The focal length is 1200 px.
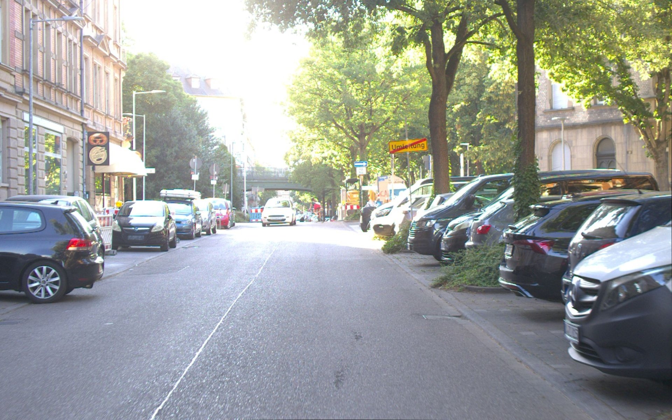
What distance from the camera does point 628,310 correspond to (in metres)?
8.28

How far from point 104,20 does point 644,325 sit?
4732cm

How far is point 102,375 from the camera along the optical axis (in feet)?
33.5

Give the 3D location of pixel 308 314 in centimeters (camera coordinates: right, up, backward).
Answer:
(-32, -138, -1521)

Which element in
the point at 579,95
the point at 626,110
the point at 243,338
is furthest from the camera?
the point at 626,110

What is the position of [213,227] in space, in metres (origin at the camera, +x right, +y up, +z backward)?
(-5.01, -0.90, -49.79)

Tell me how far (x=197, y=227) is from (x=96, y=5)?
40.9ft

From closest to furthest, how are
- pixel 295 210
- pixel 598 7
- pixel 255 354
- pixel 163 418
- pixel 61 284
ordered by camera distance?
pixel 163 418 < pixel 255 354 < pixel 61 284 < pixel 598 7 < pixel 295 210

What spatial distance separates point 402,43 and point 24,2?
12.8 m

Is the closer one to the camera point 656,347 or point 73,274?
point 656,347

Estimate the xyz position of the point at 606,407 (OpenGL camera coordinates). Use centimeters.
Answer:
(194, -143, -855)

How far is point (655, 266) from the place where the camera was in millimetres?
8306

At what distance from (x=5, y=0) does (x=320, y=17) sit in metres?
9.76

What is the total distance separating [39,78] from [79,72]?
7.03 meters

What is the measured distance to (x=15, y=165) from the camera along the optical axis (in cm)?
3771

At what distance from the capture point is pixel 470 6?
95.6 feet

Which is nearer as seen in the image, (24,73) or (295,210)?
(24,73)

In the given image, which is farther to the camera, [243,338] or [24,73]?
[24,73]

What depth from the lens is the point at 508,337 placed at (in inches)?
505

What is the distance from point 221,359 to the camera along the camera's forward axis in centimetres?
1106

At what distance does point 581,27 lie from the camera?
28.8m

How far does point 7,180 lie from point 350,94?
34.6m

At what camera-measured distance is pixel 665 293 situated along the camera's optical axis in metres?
8.16
